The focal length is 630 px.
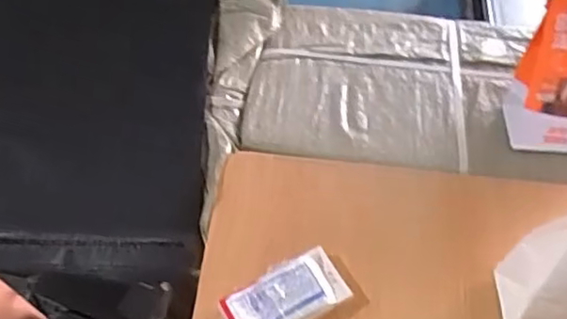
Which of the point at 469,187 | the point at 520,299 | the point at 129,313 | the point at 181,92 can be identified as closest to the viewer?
the point at 129,313

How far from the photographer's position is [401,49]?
1.01 metres

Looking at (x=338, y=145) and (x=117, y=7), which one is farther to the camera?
(x=117, y=7)

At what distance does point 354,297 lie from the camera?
73.9cm

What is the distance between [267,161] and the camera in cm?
85.9

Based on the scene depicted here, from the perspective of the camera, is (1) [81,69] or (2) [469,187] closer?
(2) [469,187]

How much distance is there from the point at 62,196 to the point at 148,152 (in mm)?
133

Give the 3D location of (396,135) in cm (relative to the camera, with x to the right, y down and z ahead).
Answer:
(16.0, -3.5, 90.4)

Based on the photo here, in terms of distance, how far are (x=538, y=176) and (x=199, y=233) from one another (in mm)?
470

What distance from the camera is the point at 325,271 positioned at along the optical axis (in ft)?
2.41

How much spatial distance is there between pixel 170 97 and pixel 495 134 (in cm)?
46.8

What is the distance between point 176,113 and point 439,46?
0.43 metres

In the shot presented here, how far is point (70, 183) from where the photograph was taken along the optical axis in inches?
34.56

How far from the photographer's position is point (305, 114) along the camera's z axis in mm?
917

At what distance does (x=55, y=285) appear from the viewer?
1.208ft

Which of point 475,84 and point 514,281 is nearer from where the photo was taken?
point 514,281

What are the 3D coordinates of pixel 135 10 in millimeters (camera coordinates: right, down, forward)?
(-230, -231, 963)

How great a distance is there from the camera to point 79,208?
0.87 metres

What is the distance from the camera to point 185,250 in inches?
31.66

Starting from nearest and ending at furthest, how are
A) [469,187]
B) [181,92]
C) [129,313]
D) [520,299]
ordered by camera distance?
[129,313]
[520,299]
[469,187]
[181,92]

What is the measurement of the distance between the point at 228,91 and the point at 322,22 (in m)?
0.21

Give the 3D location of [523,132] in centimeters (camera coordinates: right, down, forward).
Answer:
(32.2, -3.7, 86.2)

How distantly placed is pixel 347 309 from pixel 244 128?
0.30m
